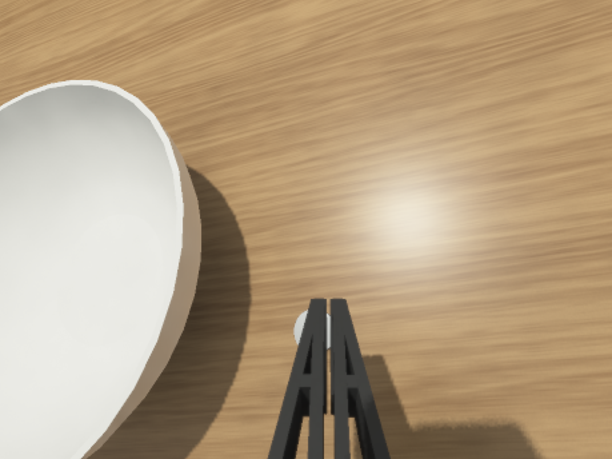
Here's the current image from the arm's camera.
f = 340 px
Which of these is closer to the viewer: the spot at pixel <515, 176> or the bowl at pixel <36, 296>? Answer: The spot at pixel <515, 176>.
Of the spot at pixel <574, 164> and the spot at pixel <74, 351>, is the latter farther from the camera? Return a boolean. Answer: True
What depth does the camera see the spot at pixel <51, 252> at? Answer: Approx. 23.9 cm.
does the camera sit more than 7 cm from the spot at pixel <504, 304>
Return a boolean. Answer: True
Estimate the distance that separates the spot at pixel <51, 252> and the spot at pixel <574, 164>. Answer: Approx. 30.9 cm.
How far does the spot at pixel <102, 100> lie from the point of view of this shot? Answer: Approx. 19.0 cm.
